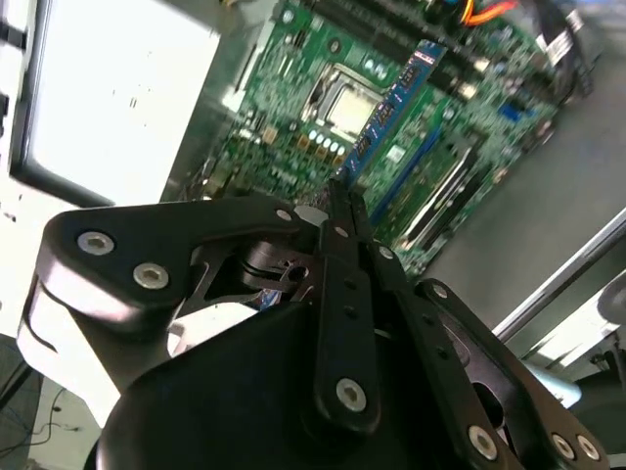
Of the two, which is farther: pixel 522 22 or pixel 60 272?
pixel 522 22

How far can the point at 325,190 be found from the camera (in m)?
0.164

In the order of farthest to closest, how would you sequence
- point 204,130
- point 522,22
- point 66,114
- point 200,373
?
point 522,22
point 204,130
point 66,114
point 200,373

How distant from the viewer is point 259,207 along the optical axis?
0.115 metres

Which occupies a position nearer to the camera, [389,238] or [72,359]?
[72,359]

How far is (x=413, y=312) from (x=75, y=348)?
74mm

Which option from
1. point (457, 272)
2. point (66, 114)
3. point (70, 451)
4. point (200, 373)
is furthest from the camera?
point (70, 451)

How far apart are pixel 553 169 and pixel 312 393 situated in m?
0.327

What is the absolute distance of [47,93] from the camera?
201 millimetres

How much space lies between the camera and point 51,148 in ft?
0.714

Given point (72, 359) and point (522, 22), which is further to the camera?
point (522, 22)

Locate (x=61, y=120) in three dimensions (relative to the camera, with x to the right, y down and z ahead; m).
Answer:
(-0.137, -0.060, 0.209)

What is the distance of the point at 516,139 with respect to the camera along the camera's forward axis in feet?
1.133

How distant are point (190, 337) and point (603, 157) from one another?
0.467 m

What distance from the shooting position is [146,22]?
7.20 inches

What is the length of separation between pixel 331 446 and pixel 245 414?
0.015 metres

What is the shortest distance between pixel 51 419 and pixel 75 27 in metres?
2.213

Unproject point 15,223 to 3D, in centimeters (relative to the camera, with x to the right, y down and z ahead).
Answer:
(-17.8, -0.5, 23.0)

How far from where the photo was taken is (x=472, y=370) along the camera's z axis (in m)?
0.106

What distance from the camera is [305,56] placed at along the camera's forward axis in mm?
319

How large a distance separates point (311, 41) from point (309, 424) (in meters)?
0.312

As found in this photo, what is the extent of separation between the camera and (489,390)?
101 mm

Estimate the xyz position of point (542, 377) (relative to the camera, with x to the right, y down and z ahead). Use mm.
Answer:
(297, 187, 493)
